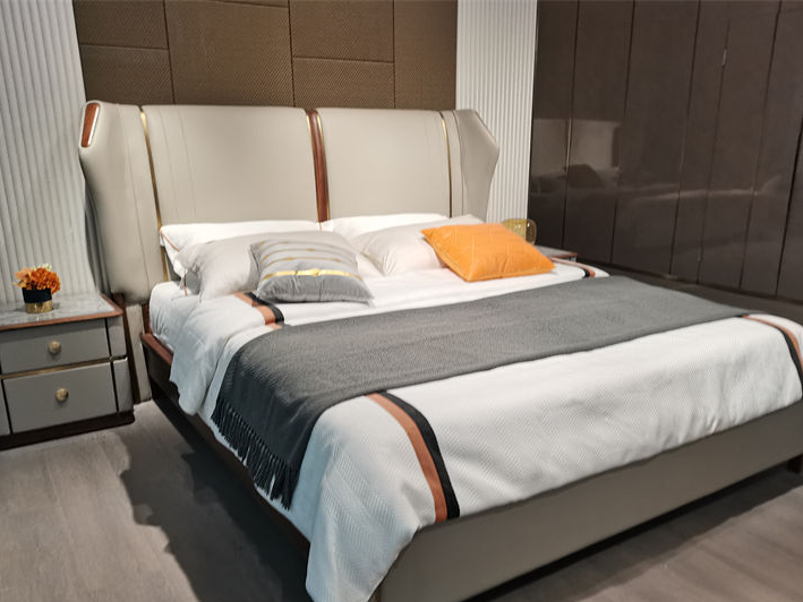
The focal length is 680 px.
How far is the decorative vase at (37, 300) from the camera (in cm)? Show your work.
Opposite edges: (23, 299), (53, 299)
Actual size ≈ 12.6 cm
Size in pixels = 53 - 23 = 30 px
Depth = focal length · actual size / size in pixels = 680 · 12.6 / 30 = 285.6 cm
